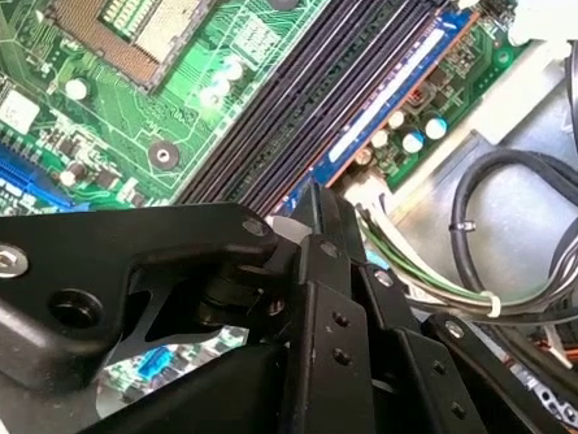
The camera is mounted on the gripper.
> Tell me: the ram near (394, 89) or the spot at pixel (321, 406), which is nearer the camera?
spot at pixel (321, 406)
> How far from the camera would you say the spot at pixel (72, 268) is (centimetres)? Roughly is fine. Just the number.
8
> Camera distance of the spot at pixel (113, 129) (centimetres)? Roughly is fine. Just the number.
20
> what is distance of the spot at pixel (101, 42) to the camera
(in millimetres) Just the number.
183
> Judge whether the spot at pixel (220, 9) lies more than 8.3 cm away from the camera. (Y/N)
Y
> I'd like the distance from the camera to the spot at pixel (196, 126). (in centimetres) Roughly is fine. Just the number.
20
